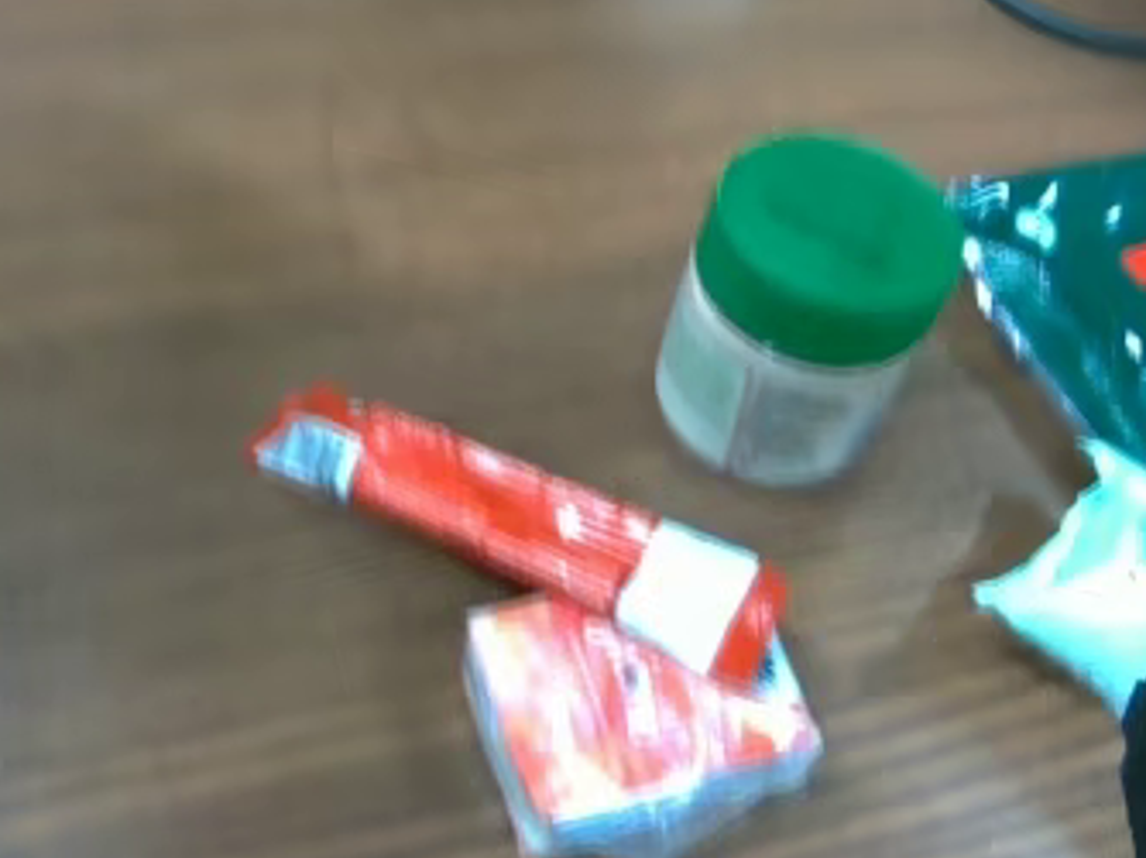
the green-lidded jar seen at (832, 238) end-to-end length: 4 in
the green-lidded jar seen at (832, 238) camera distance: 11 in
